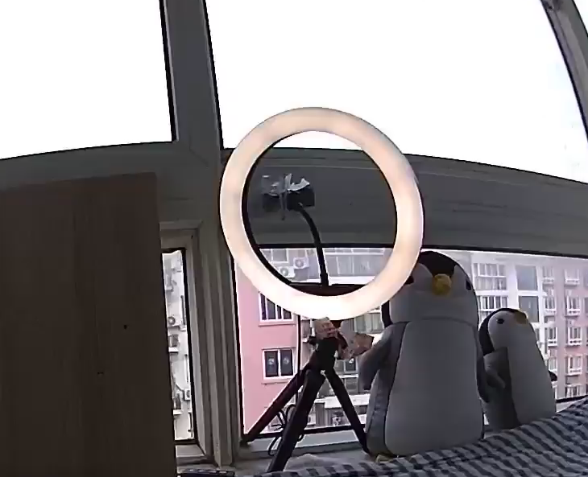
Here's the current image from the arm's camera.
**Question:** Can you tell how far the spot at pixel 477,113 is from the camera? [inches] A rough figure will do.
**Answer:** 36 inches.

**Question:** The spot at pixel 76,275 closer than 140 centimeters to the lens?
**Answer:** yes

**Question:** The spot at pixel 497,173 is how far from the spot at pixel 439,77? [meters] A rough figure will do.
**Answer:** Looks like 0.20 meters.

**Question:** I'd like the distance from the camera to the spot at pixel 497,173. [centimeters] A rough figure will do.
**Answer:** That's 86 centimeters.

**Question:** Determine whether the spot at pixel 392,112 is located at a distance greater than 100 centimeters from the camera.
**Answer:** no

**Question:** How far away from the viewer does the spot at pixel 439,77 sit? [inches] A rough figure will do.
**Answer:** It's roughly 35 inches from the lens.

